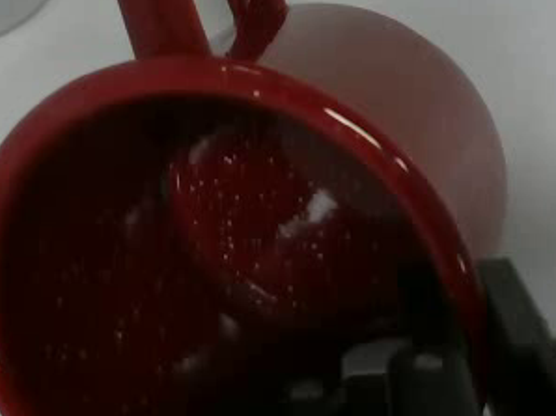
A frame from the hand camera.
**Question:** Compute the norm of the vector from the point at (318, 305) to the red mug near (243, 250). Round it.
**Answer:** 2 cm

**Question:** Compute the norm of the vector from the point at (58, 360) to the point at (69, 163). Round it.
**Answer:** 4 cm

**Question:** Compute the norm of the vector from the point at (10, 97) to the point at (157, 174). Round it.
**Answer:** 12 cm

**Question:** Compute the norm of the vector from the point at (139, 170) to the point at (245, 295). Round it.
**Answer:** 4 cm

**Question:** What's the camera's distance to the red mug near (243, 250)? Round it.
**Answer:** 25 cm

